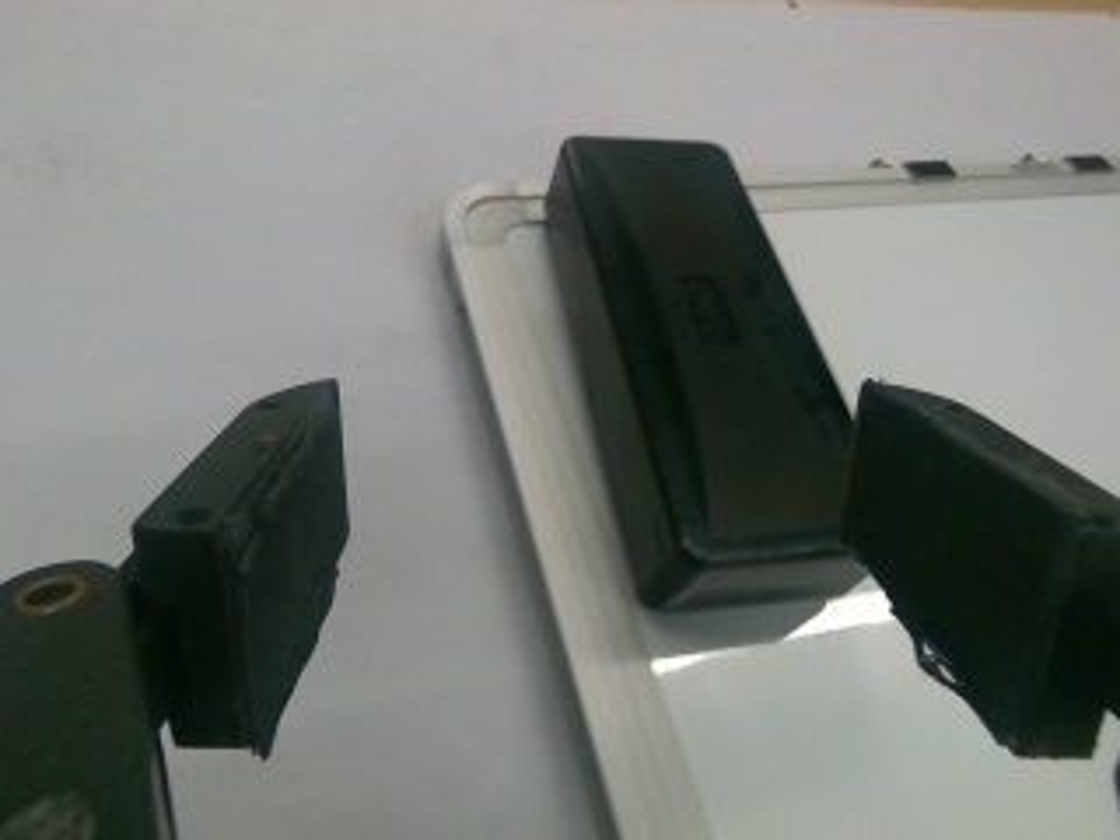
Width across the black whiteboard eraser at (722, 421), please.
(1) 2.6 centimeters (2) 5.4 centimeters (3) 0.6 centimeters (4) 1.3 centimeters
2
